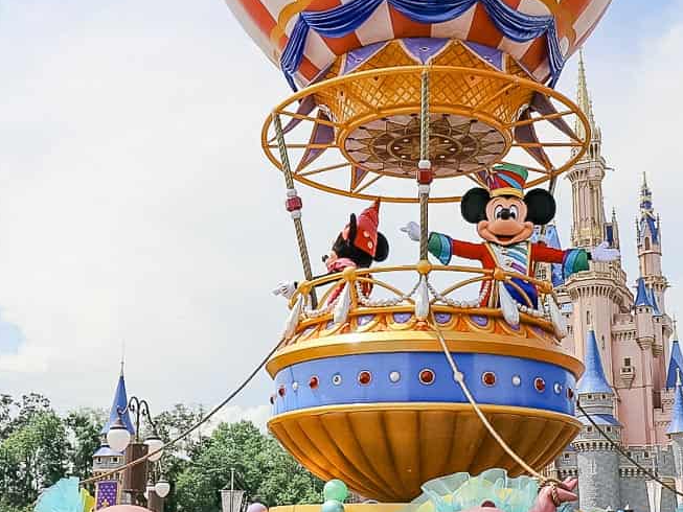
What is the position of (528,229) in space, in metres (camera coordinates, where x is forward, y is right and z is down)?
(6.89, 1.25, -0.17)

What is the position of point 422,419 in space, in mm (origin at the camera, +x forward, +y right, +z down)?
(6051, 480, 982)

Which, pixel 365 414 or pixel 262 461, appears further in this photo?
pixel 262 461

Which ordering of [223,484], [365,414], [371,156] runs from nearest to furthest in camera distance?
[365,414], [371,156], [223,484]

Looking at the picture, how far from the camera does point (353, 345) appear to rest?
6.16 meters

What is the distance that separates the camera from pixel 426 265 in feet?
21.0

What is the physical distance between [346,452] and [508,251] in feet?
5.84

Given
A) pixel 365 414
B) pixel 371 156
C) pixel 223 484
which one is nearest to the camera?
pixel 365 414

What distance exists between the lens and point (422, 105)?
22.1 ft

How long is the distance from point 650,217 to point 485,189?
68.1m

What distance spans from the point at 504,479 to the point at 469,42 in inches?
126

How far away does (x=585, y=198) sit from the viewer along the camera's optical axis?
65.0m

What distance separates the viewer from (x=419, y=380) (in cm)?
605

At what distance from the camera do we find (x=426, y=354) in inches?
240

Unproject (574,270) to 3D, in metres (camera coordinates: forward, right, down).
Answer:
(6.88, 1.56, 0.10)

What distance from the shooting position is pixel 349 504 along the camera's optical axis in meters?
5.97

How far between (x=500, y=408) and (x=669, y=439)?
57.9 metres

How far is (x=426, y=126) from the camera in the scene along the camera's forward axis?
259 inches

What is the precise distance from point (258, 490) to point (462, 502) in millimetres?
55177

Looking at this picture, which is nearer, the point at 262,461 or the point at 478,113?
the point at 478,113

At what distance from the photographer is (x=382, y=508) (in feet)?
19.0

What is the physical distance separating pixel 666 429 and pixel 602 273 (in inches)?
403
